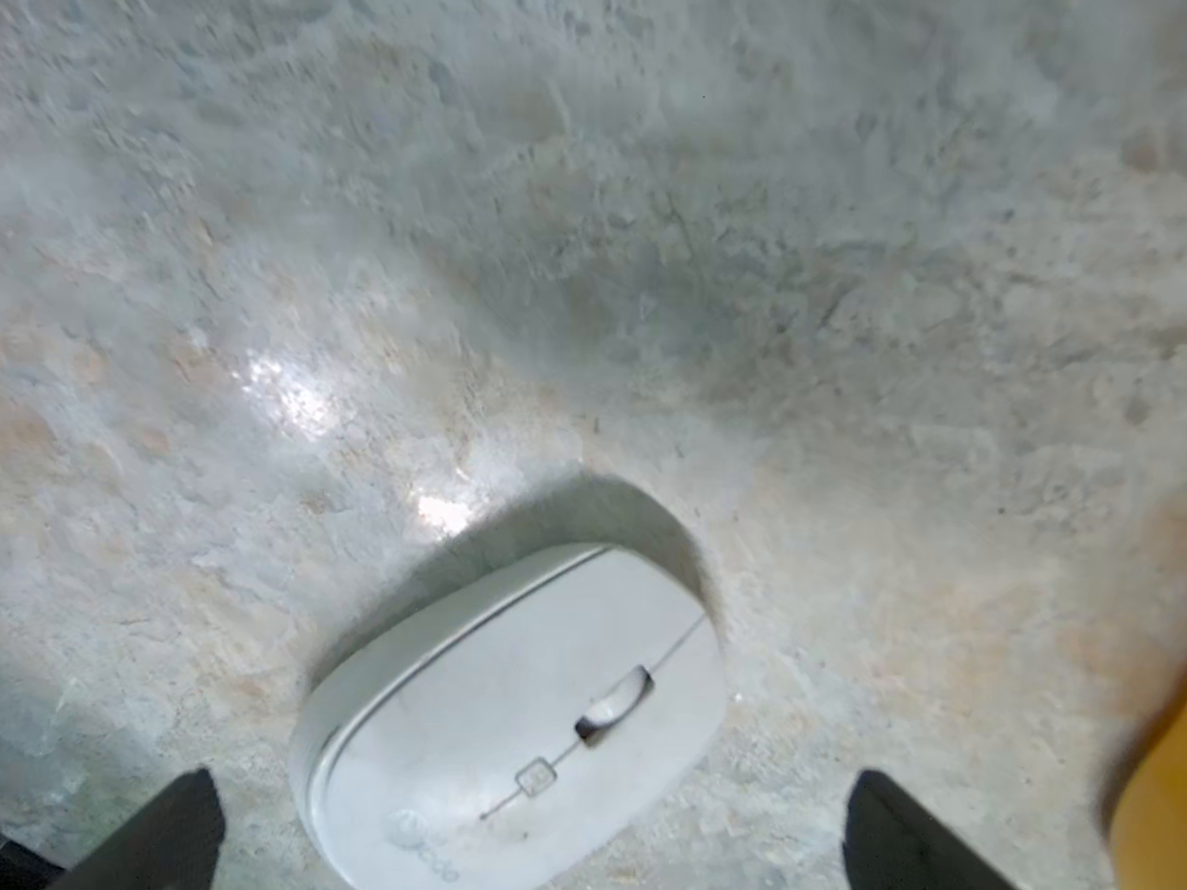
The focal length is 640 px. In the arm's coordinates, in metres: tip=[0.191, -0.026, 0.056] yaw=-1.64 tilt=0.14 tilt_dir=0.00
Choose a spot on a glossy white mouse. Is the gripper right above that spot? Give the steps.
Glossy white mouse: pixel (511, 723)
Spot straight below the gripper: (529, 675)
Error right in the picture: about -0.003 m
Error up in the picture: about -0.008 m
Picture right, in the arm's axes = (cos(yaw), sin(yaw)) = (cos(-1.64), sin(-1.64)) = (-0.069, -0.998)
Picture up, in the arm's axes = (-sin(yaw), cos(yaw)) = (0.998, -0.069)
Move = error right * picture right + error up * picture up = -0.003 * (-0.069, -0.998) + (-0.008) * (0.998, -0.069) = (-0.008, 0.004) m
Target = tip + move = (0.191, -0.026) + (-0.008, 0.004) = (0.183, -0.022) m
Length of the move = sqrt((-0.008)^2 + 0.004^2) = 0.009 m
Lined up (within 0.02 m)? 0.009 < 0.02, so yes
